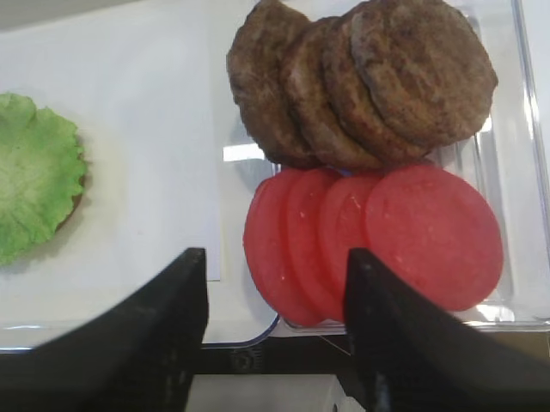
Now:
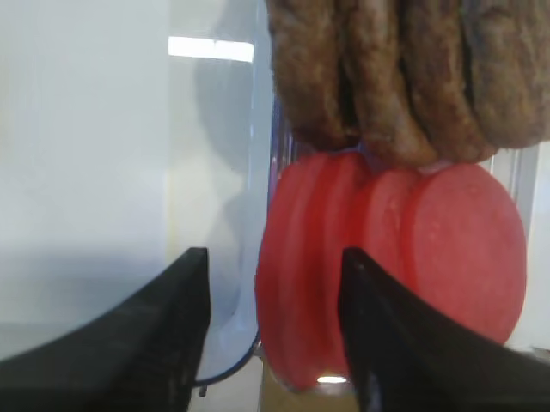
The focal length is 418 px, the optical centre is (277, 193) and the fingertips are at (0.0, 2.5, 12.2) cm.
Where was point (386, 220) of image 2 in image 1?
[347, 210]
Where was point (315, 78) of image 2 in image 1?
[265, 122]
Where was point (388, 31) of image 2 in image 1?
[309, 88]
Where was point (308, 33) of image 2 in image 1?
[252, 98]
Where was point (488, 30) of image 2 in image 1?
[370, 73]
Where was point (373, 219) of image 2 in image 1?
[333, 210]
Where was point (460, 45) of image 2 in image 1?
[360, 86]
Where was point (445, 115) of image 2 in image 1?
[363, 130]
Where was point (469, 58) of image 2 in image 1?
[369, 92]
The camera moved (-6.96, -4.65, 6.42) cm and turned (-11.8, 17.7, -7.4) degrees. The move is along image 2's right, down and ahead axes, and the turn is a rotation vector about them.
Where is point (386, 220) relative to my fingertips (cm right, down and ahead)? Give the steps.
In image 1: (347, 210)
Lens distortion: small
Without the rotation = (347, 210) rotated by (11.8, -17.7, 7.4) degrees = (220, 123)
Parallax in x = 220 − 386 = -166 px
Pixels from centre = 220 − 277 = -57 px
Depth = (focal length × move right − pixels from centre × move ahead) / parallax = (418 × (-6.96) − (-57) × 6.42) / (-166) = (-2909.28 − (-365.94)) / (-166) = -2543.34 / (-166) = 15.3 cm
Right of the camera = (x − centre x) × depth / focal length = (386 − 277) × 15.3 / 418 = 4.0 cm
Down from the camera = (y − centre y) × depth / focal length = (220 − 193) × 15.3 / 418 = 1.0 cm
From the fingertips = (right, down, depth) − fingertips = (4.0, 1.0, 15.3) − (0.0, 2.5, 12.2) = (4.0, -1.5, 3.1) cm
Would the fingertips close on that exact spot? no
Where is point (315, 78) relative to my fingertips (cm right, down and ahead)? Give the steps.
In image 1: (265, 122)
Lens distortion: small
Without the rotation = (265, 122) rotated by (11.8, -17.7, 7.4) degrees = (142, 11)
Parallax in x = 142 − 315 = -173 px
Pixels from centre = 142 − 277 = -135 px
Depth = (focal length × move right − pixels from centre × move ahead) / parallax = (418 × (-6.96) − (-135) × 6.42) / (-173) = (-2909.28 − (-866.7)) / (-173) = -2042.58 / (-173) = 11.8 cm
Right of the camera = (x − centre x) × depth / focal length = (315 − 277) × 11.8 / 418 = 1.1 cm
Down from the camera = (y − centre y) × depth / focal length = (78 − 193) × 11.8 / 418 = -3.2 cm
From the fingertips = (right, down, depth) − fingertips = (1.1, -3.2, 11.8) − (0.0, 2.5, 12.2) = (1.1, -5.7, -0.4) cm
Would the fingertips close on that exact spot? no
